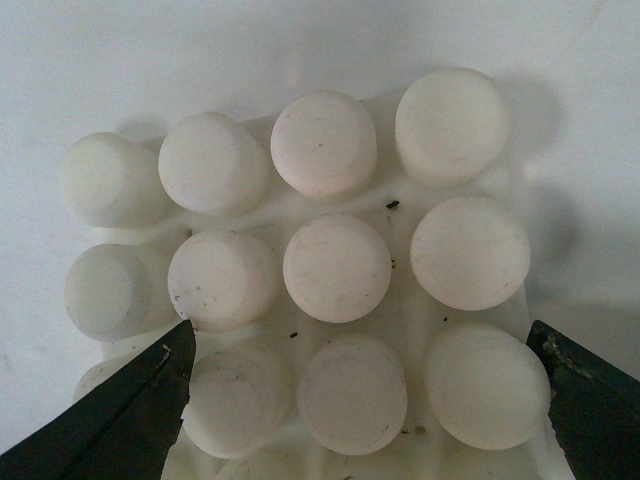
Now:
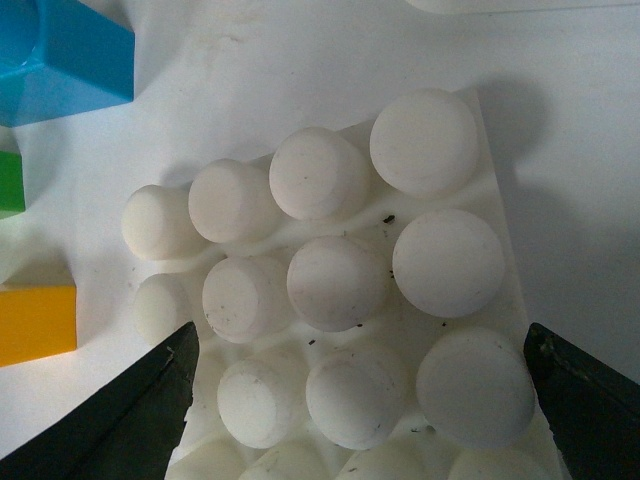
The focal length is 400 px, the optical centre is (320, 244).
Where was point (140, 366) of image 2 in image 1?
on the gripper
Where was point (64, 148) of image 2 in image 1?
out of view
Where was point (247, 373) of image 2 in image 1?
moved
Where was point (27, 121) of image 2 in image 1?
out of view
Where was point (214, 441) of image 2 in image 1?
out of view
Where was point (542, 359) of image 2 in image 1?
on the gripper
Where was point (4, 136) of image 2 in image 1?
out of view
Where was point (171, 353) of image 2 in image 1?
on the gripper
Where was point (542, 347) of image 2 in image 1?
on the gripper
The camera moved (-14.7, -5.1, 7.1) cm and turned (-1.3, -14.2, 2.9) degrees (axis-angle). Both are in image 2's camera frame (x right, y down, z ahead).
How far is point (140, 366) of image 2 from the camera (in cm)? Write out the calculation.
Same point in image 1: it moves with the camera, so can't triangulate
Estimated depth ≈ 8.0 cm
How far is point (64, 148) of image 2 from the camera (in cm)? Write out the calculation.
Same point in image 1: out of view, so can't triangulate
Estimated depth ≈ 19.8 cm
